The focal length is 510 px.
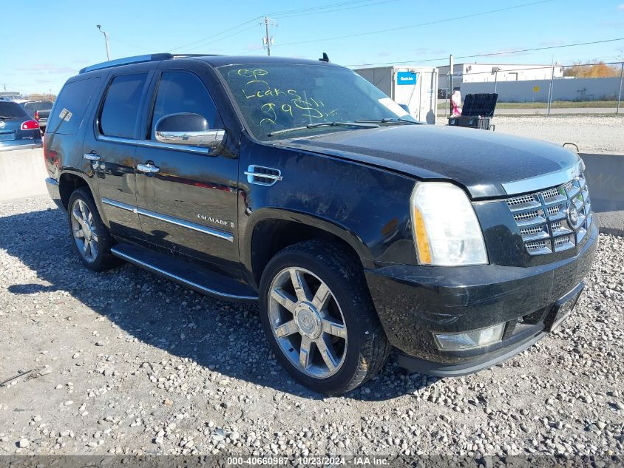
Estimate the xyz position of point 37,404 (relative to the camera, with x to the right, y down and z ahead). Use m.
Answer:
(-1.62, 1.01, 2.99)

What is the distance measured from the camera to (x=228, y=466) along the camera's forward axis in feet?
8.02

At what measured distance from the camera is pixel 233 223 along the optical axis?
3.24 m

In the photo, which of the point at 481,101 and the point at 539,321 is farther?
the point at 481,101

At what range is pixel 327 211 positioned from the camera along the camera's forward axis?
8.57 ft

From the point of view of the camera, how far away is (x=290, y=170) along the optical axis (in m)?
2.83

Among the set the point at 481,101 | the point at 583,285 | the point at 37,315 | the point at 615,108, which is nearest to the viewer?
the point at 583,285

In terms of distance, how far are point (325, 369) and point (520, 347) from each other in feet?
3.50

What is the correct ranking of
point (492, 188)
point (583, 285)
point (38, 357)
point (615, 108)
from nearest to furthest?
point (492, 188) < point (583, 285) < point (38, 357) < point (615, 108)

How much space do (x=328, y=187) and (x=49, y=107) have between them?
924 inches

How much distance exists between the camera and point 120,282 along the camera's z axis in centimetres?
487

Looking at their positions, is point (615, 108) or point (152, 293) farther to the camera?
point (615, 108)

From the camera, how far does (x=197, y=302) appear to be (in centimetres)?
433

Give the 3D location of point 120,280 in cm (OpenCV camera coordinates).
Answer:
(-186, 45, 492)

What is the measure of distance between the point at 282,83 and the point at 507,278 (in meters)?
2.15

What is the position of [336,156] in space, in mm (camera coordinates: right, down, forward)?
(128, -413, 2690)

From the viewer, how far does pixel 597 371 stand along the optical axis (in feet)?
10.1

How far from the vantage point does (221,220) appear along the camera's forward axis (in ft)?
10.9

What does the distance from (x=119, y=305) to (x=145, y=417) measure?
1744 millimetres

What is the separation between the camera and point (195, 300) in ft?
14.4

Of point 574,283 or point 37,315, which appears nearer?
point 574,283

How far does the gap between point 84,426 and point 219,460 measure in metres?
0.85

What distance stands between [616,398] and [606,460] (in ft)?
1.84
